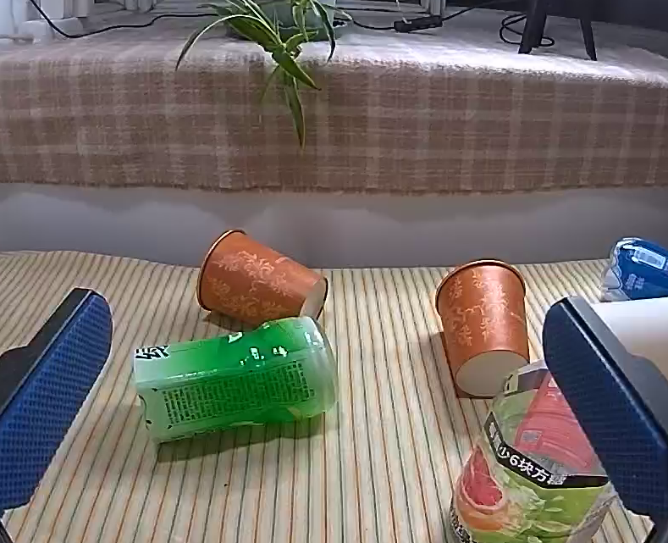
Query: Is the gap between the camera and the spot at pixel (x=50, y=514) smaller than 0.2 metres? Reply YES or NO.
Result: NO
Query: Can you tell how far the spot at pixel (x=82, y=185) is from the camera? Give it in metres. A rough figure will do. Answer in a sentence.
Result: In this image, the depth of the spot at pixel (x=82, y=185) is roughly 0.49 metres.
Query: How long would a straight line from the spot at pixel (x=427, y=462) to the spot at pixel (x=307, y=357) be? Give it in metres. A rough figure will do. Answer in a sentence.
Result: The vector from the spot at pixel (x=427, y=462) to the spot at pixel (x=307, y=357) has a length of 0.10 metres.
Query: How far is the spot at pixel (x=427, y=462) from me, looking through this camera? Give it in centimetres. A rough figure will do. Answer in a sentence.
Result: In camera coordinates, the spot at pixel (x=427, y=462) has a depth of 31 centimetres.
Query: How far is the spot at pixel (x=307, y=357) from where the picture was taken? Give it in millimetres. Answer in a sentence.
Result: In camera coordinates, the spot at pixel (x=307, y=357) has a depth of 305 millimetres.
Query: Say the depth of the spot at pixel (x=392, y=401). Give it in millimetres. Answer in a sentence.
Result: The camera sees the spot at pixel (x=392, y=401) at a depth of 355 millimetres.
